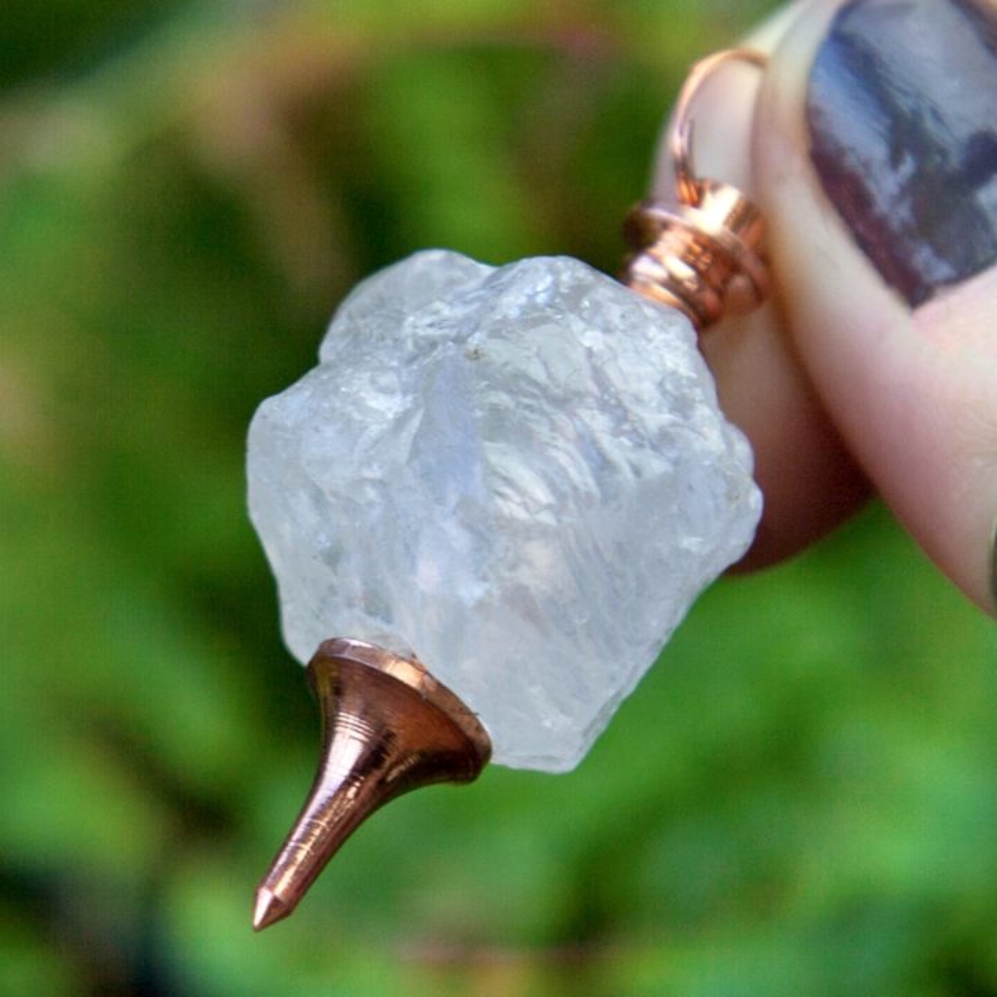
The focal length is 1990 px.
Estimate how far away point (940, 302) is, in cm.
10.8
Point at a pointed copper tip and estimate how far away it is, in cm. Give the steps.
Pixel: (367, 758)
Edges: (256, 929), (423, 666)
Apparent size = √((423 - 256)² + (929 - 666)²) = 312 px
True size ≈ 1.5 cm
Distance = focal length · true size / apparent size = 1990 · 1.5 / 312 = 9.6 cm
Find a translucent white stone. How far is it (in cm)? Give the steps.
Pixel: (503, 488)
Edges: (316, 367), (686, 608)
Apparent size = √((686 - 316)² + (608 - 367)²) = 442 px
True size ≈ 2.2 cm
Distance = focal length · true size / apparent size = 1990 · 2.2 / 442 = 9.9 cm
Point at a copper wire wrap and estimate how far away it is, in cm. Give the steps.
Pixel: (698, 226)
Edges: (695, 326), (709, 57)
Apparent size = √((709 - 695)² + (326 - 57)²) = 269 px
True size ≈ 1.5 cm
Distance = focal length · true size / apparent size = 1990 · 1.5 / 269 = 11.1 cm
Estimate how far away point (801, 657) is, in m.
0.17
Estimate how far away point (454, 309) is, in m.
0.10
